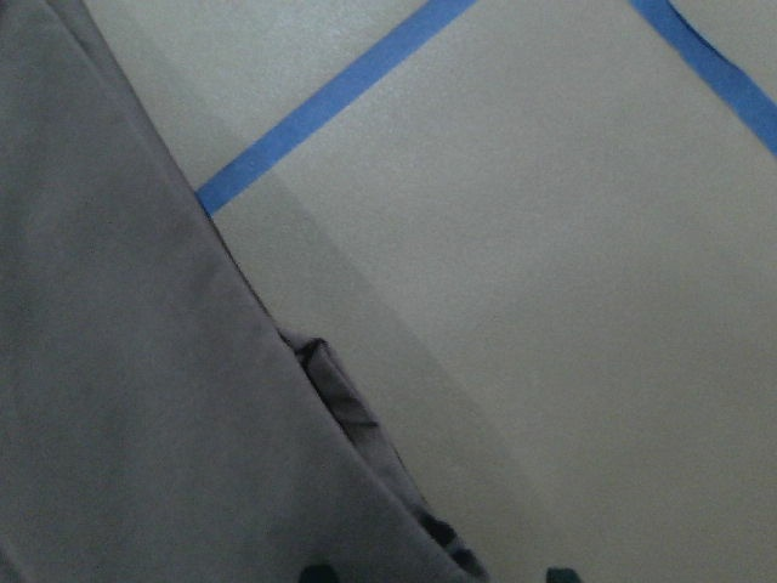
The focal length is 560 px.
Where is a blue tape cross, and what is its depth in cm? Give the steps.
Location: (392, 45)
Endpoints: (324, 85), (343, 109)
Span in pixels = √((343 − 324)² + (109 − 85)²) = 31 px
True span ≈ 1.0 cm
Depth = focal length × true span / span in pixels = 560 × 1.0 / 31 = 18.1 cm
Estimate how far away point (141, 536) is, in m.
0.17
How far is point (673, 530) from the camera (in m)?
0.15
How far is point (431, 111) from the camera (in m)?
0.17
